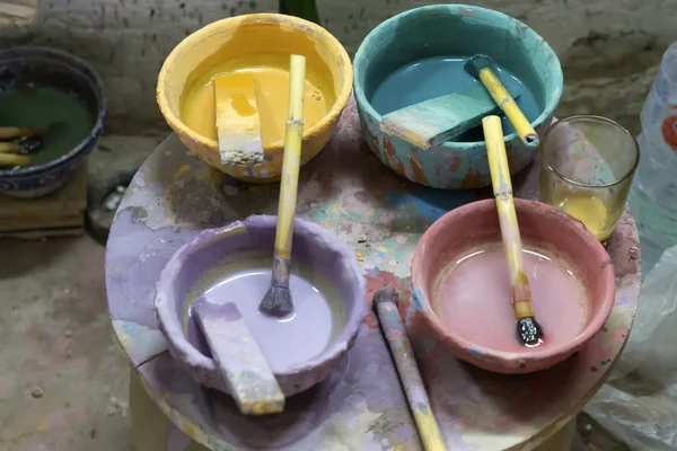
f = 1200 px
(1) Check which of the yellow ceramic bowl @ (249, 47) and the paintbrush with yellow handle @ (288, 197) is farther from the camera.
Solution: yellow ceramic bowl
(2) What's the drinking glass @ (588, 170)'s width (inches)? Leave out the unit.
Solution: 2.8
(3) From this photo, how wide is the pink ceramic bowl @ (536, 238) (inches)? Leave out the unit.
Solution: 5.3
(4) Estimate the camera's range to the teal ceramic bowl @ (454, 43). (Unit: inches) Leave out the unit.
Solution: 36.7
(5) will need to grip the yellow ceramic bowl @ (249, 47), how wide is it
(Unit: inches) Leave out the unit.
Solution: 5.7
(6) Tell me if the teal ceramic bowl @ (454, 43) would slide into a 12 inches opening without touching the sides.
Solution: Yep
